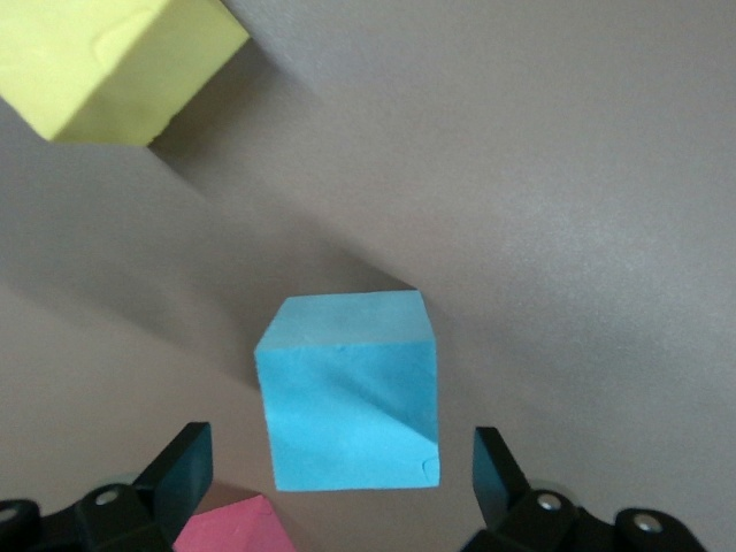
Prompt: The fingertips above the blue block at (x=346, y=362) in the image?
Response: no

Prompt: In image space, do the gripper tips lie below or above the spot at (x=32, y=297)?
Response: below

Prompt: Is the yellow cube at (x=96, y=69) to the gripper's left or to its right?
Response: left

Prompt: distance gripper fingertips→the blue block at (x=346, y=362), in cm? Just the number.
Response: 3.7

